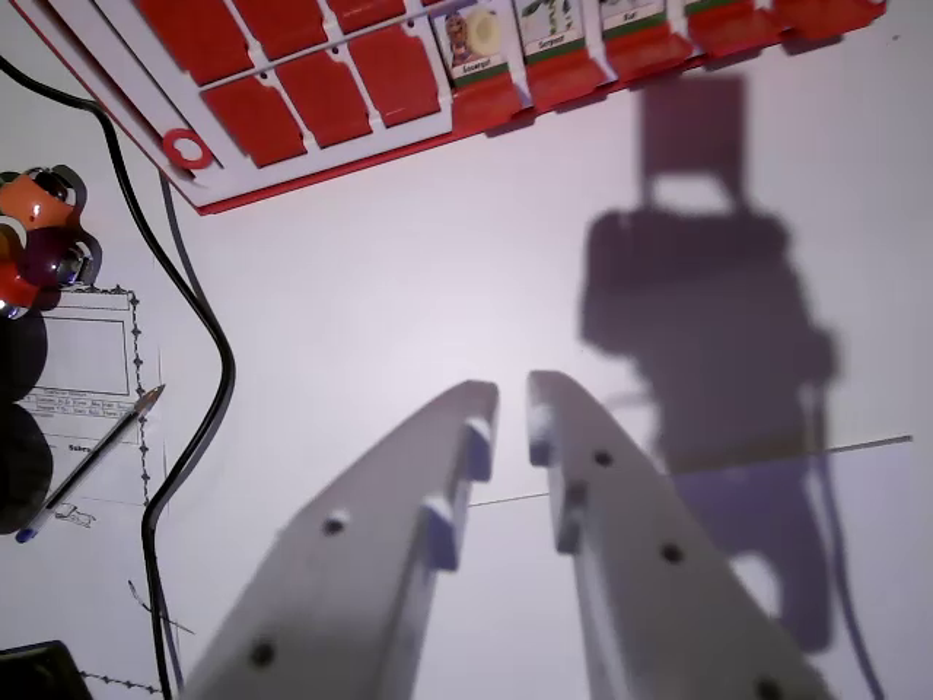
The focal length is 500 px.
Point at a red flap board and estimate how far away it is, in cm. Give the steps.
Pixel: (365, 73)
Edges: (366, 87), (429, 60)
Size in the image = sqrt((429 - 366)**2 + (87 - 60)**2) = 69 px
True size ~ 2.7 cm
Depth = focal length * true size / size in the image = 500 * 2.7 / 69 = 19.6 cm
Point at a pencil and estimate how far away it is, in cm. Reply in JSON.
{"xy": [95, 455], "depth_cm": 28.3}
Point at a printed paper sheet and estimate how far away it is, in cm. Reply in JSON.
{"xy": [88, 365], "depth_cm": 27.8}
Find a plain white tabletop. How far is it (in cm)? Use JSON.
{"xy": [438, 292], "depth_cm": 24.3}
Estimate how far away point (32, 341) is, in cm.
28.0
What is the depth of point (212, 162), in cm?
22.7
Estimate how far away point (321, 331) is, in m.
0.255
